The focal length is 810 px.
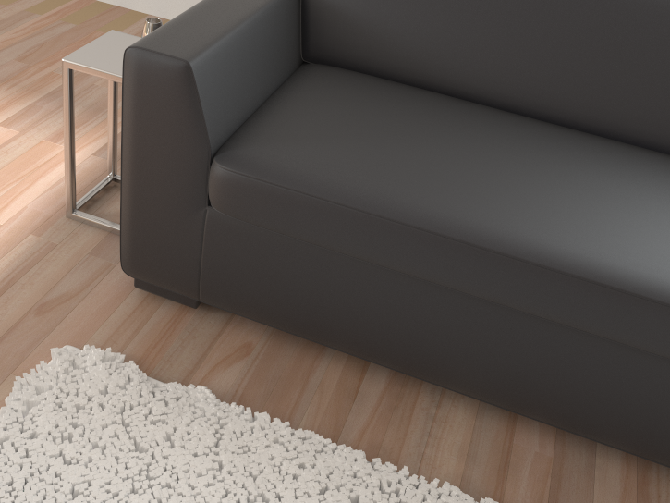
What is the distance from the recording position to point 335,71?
2049 mm

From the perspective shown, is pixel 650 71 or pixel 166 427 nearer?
pixel 166 427

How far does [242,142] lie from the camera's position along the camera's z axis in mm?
1707

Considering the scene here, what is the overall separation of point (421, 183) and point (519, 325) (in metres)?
0.34

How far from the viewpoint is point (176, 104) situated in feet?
5.33

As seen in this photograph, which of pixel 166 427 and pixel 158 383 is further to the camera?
pixel 158 383

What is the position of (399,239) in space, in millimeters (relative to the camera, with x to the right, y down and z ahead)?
(126, -26, 1597)

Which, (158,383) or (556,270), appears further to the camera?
(158,383)

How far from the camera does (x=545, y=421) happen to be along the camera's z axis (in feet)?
5.82

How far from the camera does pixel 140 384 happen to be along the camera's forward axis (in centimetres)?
173

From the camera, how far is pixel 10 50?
2.93m

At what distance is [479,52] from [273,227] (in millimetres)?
713

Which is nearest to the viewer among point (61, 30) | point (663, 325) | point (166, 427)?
point (663, 325)

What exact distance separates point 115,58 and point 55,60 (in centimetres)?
111

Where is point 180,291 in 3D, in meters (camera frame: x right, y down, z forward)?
(-0.36, 0.09, 1.91)

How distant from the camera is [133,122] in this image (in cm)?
168

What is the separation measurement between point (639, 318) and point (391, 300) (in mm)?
480

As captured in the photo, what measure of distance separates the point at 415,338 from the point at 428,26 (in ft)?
2.56

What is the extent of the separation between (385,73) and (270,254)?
599mm

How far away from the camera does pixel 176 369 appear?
5.95 ft

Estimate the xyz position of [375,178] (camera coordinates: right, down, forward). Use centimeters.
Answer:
(8, -15, 165)

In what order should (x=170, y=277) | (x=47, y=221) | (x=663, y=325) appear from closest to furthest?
(x=663, y=325), (x=170, y=277), (x=47, y=221)

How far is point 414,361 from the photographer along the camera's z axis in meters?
1.79
